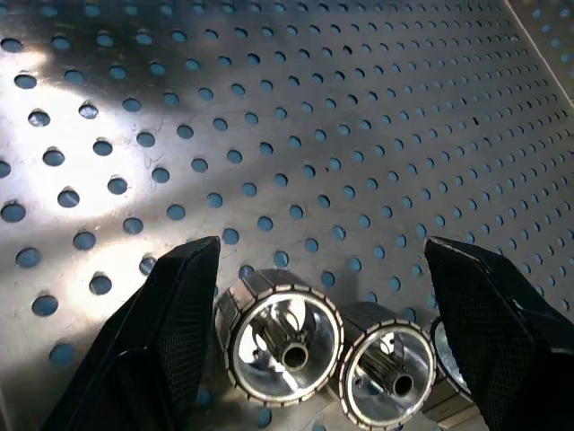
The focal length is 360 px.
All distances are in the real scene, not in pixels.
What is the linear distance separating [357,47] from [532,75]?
17.3cm

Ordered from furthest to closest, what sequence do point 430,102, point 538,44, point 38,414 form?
point 538,44 → point 430,102 → point 38,414

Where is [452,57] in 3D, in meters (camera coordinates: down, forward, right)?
(-0.109, 0.239, 0.115)

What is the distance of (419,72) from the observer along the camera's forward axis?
217 millimetres

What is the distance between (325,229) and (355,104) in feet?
0.25

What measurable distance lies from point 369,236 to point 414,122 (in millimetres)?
82

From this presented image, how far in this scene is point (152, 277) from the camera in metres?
0.07

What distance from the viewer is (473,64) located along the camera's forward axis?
0.25m

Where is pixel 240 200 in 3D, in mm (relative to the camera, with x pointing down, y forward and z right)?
(-7, 139, -17)

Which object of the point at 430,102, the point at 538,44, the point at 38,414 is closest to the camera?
the point at 38,414

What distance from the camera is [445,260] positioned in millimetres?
92

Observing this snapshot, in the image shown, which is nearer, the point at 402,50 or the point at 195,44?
the point at 195,44

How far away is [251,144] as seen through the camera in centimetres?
14.9

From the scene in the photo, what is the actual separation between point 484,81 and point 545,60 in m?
0.10

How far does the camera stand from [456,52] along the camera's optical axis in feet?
0.80

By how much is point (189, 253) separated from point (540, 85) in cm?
31.6

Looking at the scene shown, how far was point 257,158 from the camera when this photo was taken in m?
0.15

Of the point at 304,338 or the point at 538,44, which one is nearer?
the point at 304,338

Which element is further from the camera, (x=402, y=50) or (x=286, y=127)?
(x=402, y=50)

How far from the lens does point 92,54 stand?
136 millimetres

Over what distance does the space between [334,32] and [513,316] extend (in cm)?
17.9

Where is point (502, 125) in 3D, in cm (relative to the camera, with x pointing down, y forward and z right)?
(-6.2, 23.5, 14.7)

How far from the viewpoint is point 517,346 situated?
6.3 cm
